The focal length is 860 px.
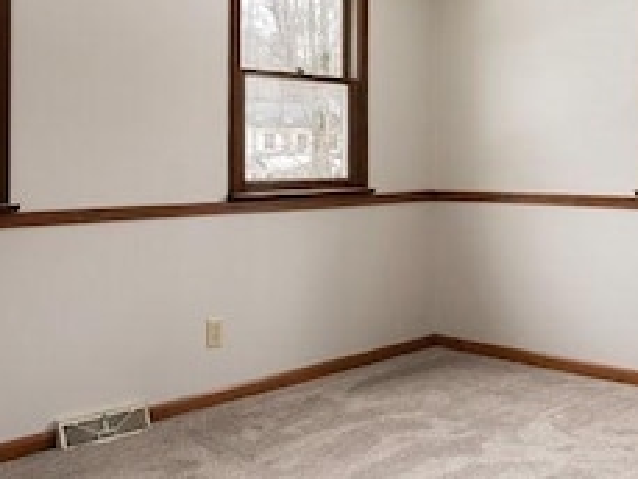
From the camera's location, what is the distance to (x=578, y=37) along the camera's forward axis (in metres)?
4.37

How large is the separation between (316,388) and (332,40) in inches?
72.1

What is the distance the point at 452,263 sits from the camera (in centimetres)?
510

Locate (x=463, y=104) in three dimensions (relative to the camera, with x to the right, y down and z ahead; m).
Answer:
(0.86, -0.80, 4.96)

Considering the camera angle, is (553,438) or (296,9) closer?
(553,438)

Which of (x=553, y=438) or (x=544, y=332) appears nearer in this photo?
(x=553, y=438)

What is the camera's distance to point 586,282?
14.6 feet

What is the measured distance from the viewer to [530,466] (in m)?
3.23

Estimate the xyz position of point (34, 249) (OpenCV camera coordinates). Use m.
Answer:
(-1.10, 0.03, 3.44)

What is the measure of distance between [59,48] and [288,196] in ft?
4.46

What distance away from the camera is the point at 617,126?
4254 mm

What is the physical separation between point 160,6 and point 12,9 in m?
0.68

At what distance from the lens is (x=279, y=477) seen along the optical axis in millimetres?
3173

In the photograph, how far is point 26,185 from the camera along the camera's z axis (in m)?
3.39

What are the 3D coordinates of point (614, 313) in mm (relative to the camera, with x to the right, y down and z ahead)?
(1513, 369, 4356)

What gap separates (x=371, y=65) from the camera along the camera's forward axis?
4720mm

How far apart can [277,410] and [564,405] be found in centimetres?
131

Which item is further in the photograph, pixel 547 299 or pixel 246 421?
pixel 547 299

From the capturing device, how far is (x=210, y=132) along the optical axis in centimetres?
398

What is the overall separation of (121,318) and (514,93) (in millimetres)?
2435

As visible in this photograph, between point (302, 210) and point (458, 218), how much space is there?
1.11m
